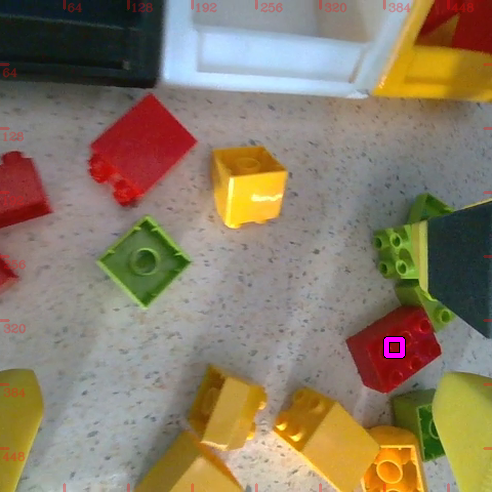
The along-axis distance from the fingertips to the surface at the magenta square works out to 11.2 centimetres.
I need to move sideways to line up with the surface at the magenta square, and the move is 9.1 centimetres right.
